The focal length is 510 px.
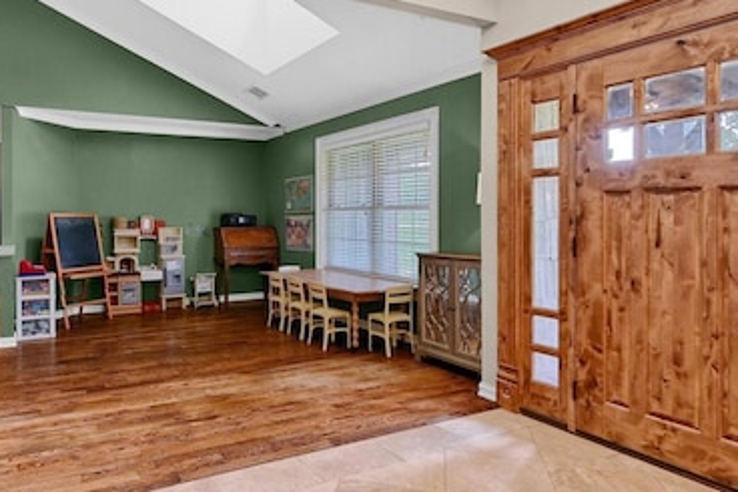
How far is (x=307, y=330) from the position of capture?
17.7ft

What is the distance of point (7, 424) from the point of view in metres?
2.74

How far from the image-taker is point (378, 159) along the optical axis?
584 cm

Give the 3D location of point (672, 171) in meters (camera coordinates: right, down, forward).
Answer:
(1.35, -0.36, 2.72)

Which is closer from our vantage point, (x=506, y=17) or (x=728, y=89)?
(x=728, y=89)

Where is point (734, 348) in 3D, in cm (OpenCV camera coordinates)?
(151, 42, 262)

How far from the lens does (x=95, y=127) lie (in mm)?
5613

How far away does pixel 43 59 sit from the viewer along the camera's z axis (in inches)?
183

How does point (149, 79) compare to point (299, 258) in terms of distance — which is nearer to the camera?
point (149, 79)

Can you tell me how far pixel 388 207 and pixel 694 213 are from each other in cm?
333

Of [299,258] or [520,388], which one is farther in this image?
[299,258]

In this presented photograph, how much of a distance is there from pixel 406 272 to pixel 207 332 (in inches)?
86.8

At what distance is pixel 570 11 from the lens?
9.75 ft

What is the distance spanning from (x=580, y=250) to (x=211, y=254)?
5.41 metres

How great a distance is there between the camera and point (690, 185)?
8.77 ft

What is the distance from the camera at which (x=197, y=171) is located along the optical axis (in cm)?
700

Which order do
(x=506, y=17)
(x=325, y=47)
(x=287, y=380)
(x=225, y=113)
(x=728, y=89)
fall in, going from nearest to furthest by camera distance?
1. (x=728, y=89)
2. (x=506, y=17)
3. (x=287, y=380)
4. (x=325, y=47)
5. (x=225, y=113)

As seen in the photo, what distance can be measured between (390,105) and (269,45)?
4.64 ft

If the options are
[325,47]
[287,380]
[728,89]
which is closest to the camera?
[728,89]

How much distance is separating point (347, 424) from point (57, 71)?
4563 millimetres

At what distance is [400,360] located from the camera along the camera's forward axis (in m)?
4.65

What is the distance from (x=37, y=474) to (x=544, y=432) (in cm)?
268

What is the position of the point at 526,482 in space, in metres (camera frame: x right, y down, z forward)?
(0.66, 1.06, 2.59)
